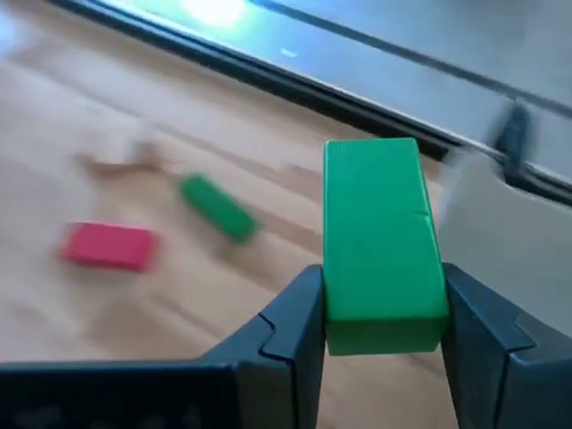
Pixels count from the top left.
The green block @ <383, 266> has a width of 0.030 m.
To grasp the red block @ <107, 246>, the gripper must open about 0.033 m.
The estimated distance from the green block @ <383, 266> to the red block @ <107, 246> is 0.272 m.
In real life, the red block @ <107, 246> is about 0.064 m long.
